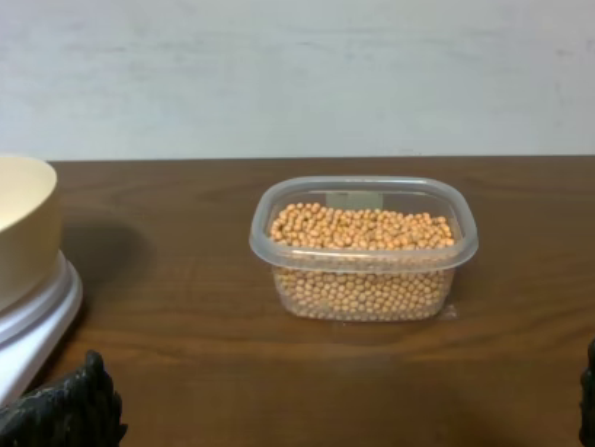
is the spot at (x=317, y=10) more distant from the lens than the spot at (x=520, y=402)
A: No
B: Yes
B
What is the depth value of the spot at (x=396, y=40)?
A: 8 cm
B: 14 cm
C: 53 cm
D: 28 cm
C
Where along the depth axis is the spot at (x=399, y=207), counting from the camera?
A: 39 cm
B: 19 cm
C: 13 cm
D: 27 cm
A
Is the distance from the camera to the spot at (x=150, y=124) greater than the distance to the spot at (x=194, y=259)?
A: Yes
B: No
A
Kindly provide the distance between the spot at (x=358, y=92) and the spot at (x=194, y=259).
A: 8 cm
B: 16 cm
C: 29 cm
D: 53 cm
C
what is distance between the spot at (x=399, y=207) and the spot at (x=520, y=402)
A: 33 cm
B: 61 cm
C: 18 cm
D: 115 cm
C
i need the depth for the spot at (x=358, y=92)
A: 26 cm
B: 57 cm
B
